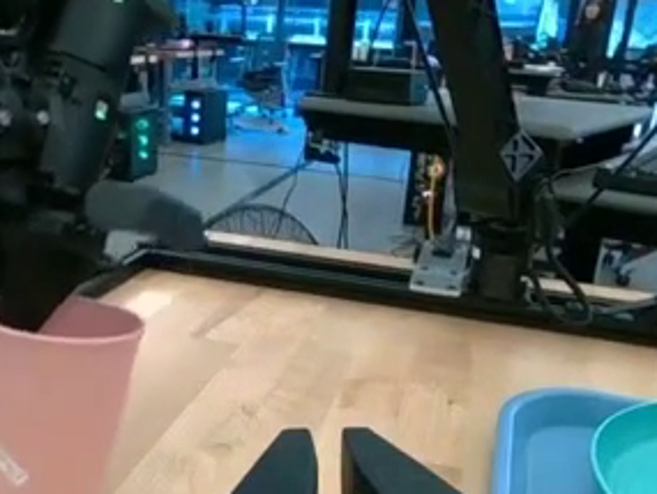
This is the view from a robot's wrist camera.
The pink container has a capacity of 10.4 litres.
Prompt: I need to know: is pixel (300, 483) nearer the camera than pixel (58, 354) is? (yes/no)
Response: Yes.

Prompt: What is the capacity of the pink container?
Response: 10.4 litres

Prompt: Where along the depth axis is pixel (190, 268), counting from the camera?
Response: 83.2 centimeters.

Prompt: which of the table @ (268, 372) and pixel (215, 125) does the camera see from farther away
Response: Pixel (215, 125).

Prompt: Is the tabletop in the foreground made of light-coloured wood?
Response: Yes, it looks like light wood.

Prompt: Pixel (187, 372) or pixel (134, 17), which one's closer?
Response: Pixel (134, 17).

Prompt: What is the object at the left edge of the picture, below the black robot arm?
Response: It is a pink container that looks like a bin.

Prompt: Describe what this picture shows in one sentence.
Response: A wooden work surface with a pink container on the left and a blue tray holding a teal bowl on the right, with black robot equipment around it and a busy workspace behind.

